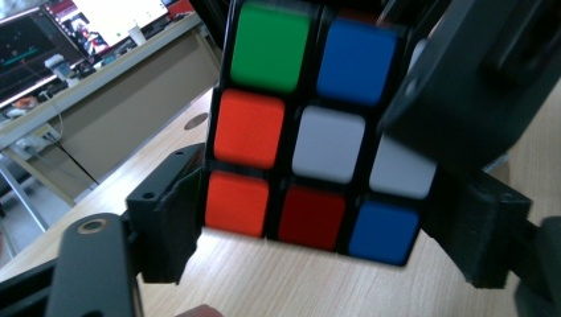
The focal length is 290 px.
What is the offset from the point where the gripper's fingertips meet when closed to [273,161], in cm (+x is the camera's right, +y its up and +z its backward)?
(-1.2, 0.7, 3.0)

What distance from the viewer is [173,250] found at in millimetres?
73

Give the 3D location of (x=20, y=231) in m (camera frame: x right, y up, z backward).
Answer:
(-1.915, -0.540, -2.101)

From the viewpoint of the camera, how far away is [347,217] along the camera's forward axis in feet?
0.28

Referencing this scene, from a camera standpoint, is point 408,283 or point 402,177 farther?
point 408,283

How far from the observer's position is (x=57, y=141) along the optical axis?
4.153 ft

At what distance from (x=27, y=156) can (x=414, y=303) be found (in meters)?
1.58

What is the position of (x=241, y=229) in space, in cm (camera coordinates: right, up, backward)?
(-1.3, -2.3, -9.2)

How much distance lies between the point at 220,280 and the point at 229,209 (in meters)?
0.15

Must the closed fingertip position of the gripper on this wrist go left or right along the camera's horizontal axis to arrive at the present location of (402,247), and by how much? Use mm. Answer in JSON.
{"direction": "right", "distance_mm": 26}

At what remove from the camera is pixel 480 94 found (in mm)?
53

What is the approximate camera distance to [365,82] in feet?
0.25

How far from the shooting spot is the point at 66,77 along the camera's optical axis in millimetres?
1418

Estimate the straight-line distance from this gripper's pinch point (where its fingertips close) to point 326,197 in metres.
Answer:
0.03

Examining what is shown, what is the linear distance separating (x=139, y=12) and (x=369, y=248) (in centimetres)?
219.9

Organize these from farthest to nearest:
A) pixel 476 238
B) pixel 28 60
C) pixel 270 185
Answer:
1. pixel 28 60
2. pixel 270 185
3. pixel 476 238

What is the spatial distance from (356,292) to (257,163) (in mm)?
120

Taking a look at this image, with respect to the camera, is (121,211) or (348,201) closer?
(348,201)

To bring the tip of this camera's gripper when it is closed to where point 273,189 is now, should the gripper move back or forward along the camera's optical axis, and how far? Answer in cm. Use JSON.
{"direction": "back", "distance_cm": 2.7}

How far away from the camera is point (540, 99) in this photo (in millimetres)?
54

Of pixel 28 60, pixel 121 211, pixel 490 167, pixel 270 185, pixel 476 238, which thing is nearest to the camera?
pixel 476 238

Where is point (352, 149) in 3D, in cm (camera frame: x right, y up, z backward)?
(2.0, 0.2, -8.0)

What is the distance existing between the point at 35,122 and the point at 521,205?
5.128 ft

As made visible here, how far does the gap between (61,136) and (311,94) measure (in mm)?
1549

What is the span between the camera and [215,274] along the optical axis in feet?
0.71

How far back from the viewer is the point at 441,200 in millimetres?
78

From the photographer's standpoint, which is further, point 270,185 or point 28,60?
point 28,60
